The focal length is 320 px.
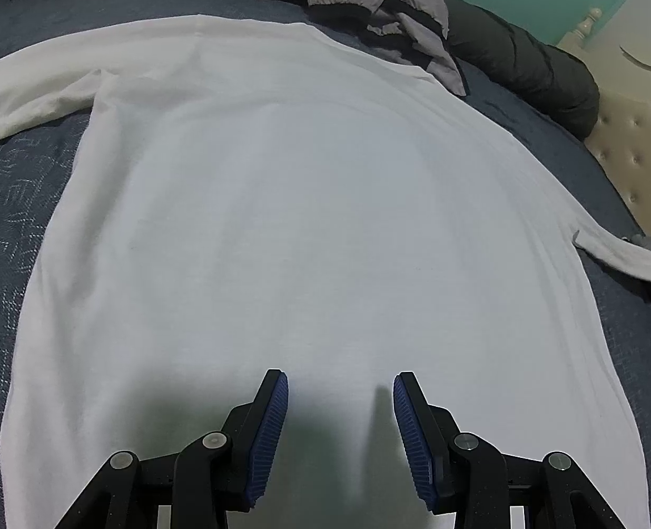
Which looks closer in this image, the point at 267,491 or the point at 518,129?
the point at 267,491

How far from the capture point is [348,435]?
0.12m

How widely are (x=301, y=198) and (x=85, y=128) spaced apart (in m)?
0.14

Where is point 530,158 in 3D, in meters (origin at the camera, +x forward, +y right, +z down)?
(0.370, 0.280, -0.153)

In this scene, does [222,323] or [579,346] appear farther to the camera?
[579,346]

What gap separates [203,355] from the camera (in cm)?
11.0

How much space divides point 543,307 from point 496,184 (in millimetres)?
139

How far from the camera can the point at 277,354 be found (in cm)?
12.2

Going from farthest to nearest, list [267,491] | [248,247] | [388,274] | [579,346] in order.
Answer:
[579,346]
[388,274]
[248,247]
[267,491]

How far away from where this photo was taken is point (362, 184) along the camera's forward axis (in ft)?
0.65

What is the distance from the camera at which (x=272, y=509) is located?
0.09 m

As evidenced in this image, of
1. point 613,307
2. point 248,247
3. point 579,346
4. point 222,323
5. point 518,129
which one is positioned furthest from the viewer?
point 518,129

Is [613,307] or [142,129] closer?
[142,129]

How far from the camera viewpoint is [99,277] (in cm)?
10.7

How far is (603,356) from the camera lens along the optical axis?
0.24 meters

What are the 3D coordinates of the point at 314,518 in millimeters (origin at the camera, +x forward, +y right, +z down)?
(92, -5, 92)

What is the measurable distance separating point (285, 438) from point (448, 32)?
877mm

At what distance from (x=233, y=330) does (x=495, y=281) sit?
17.9 centimetres

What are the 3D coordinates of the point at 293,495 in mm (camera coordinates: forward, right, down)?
(95, -13, 82)

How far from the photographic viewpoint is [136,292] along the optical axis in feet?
0.36

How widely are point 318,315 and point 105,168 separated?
12.5 centimetres

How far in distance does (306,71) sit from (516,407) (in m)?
0.31

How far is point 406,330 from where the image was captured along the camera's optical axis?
0.15 metres
